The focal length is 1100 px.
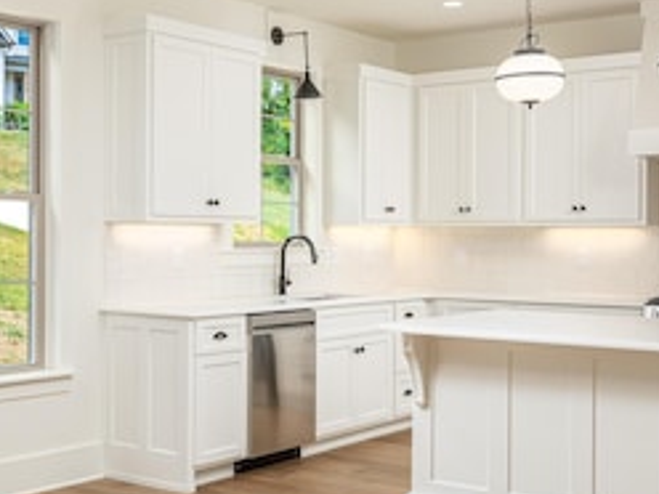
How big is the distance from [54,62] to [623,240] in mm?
3923

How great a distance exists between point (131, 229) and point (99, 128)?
0.58 metres

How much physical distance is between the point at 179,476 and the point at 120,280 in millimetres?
1113

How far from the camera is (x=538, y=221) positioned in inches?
287

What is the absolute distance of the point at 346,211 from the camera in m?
7.32

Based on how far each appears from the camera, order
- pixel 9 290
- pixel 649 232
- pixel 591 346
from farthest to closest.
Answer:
pixel 649 232 > pixel 9 290 > pixel 591 346

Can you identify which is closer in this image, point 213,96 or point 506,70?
point 506,70

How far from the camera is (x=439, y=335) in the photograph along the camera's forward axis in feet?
15.3

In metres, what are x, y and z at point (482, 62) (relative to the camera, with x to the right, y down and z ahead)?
(1.05, -1.29, 7.85)

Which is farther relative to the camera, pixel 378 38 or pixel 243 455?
pixel 378 38

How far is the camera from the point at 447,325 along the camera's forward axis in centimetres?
469

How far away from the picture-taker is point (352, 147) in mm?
7280

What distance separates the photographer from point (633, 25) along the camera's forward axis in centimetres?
729

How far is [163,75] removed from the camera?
5.61 meters

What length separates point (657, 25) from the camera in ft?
22.0

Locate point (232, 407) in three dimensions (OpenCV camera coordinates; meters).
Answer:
(-0.50, 0.83, 5.61)

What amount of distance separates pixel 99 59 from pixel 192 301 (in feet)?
4.82

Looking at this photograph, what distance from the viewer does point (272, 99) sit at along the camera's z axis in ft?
23.3

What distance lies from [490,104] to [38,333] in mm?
3510

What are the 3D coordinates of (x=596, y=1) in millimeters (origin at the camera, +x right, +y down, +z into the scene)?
(1599, -1490, 6875)

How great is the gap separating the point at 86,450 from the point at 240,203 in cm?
163

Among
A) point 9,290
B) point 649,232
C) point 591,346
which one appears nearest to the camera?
point 591,346
